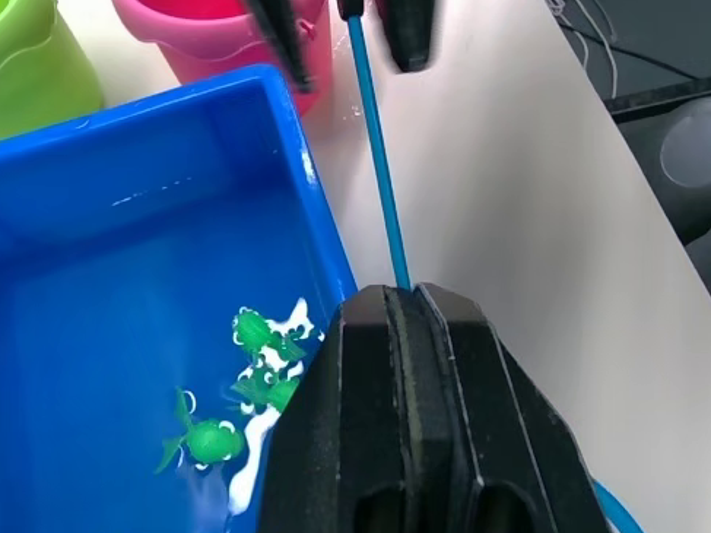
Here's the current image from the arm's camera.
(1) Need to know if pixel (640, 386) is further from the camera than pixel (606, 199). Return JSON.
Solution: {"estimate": false}
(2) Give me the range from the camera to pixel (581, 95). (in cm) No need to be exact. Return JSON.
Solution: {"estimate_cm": 33}
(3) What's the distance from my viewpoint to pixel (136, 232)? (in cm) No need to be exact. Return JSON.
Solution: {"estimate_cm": 29}
